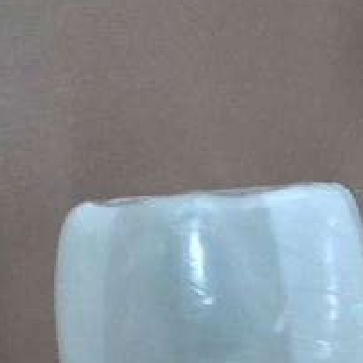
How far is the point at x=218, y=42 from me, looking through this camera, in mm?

200 millimetres.

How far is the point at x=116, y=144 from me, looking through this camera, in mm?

194 millimetres.

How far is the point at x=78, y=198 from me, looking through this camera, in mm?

191 millimetres.

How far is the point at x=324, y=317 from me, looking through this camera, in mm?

134 millimetres.

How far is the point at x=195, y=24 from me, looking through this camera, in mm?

199 millimetres.

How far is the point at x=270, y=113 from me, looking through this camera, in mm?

203 millimetres.

